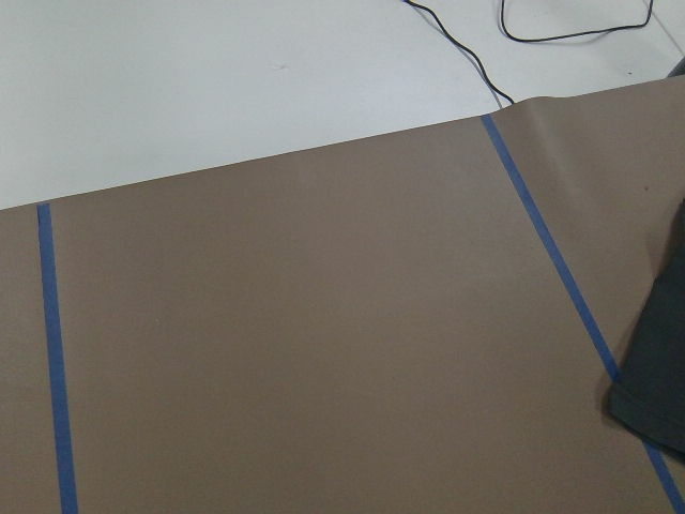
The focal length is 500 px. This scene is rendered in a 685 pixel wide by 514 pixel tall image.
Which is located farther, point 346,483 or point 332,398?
point 332,398

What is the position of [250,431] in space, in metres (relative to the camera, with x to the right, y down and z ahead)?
(-0.065, 0.120, 0.350)

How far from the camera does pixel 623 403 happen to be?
1.241ft

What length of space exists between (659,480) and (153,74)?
25.10 inches

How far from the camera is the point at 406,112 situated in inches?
23.85

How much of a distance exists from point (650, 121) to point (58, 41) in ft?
2.20

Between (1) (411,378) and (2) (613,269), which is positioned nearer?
(1) (411,378)

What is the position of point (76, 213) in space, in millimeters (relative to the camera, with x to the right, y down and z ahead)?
(-216, -38, 403)

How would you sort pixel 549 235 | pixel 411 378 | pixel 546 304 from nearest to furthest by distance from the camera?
pixel 411 378 → pixel 546 304 → pixel 549 235

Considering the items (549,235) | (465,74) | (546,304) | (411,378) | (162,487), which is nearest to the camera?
(162,487)

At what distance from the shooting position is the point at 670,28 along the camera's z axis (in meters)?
0.72

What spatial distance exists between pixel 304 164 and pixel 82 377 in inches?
9.56

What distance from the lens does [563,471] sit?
357 millimetres

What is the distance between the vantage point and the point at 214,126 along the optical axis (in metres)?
0.57

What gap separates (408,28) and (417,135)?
0.906 ft

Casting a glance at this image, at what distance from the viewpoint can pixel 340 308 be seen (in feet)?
1.29

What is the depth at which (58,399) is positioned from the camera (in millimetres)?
346

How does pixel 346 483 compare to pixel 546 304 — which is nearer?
pixel 346 483

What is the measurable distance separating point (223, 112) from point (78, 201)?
0.22 meters

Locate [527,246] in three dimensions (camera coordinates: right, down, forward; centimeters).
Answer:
(15.8, -1.1, 42.9)

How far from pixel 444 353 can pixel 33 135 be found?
0.49 meters

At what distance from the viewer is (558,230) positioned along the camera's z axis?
0.44 meters

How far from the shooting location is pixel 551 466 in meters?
0.36
